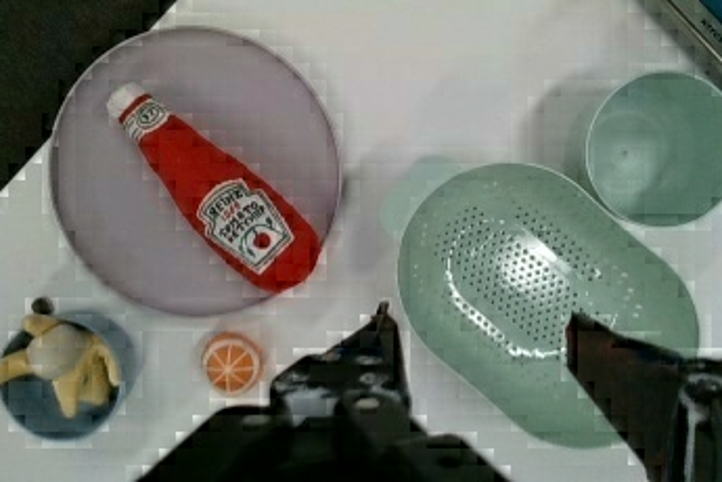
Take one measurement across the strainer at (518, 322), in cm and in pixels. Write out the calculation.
Physical size ≈ 17.8 cm
Edge pixels: (469, 380), (610, 217)
Size in the image = √((610 − 469)² + (380 − 217)²) = 216 px
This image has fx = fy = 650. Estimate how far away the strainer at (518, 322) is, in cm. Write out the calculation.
Distance = focal length × physical size / size in the image = 650 × 17.8 / 216 = 53.6 cm
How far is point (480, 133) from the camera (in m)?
0.59
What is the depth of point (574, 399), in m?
0.54
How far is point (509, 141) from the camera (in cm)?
59.3
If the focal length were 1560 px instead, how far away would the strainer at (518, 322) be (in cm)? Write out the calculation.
Distance = focal length × physical size / size in the image = 1560 × 17.8 / 216 = 128.6 cm
